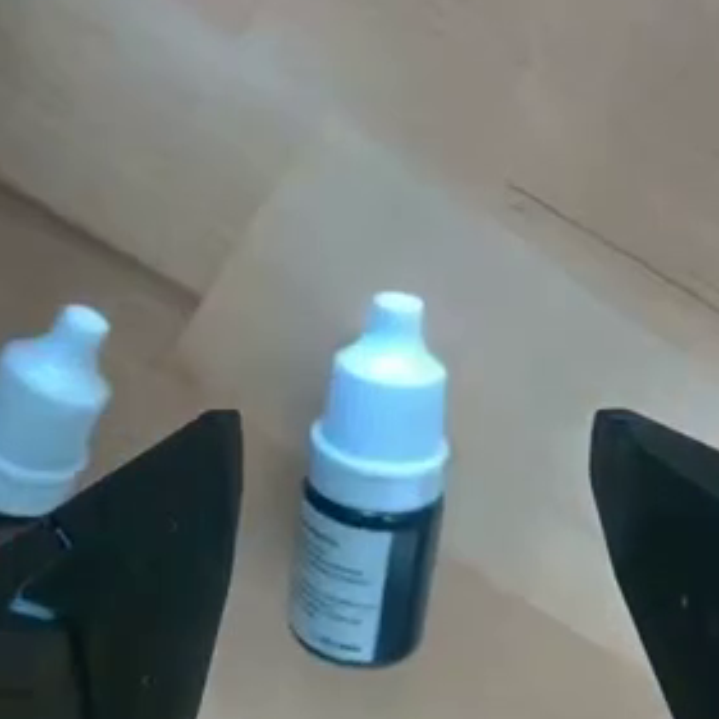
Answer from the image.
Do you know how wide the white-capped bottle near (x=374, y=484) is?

Roughly 18 mm.

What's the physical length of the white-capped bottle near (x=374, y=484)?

Roughly 53 mm.

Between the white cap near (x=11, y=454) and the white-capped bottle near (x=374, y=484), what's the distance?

Roughly 49 mm.

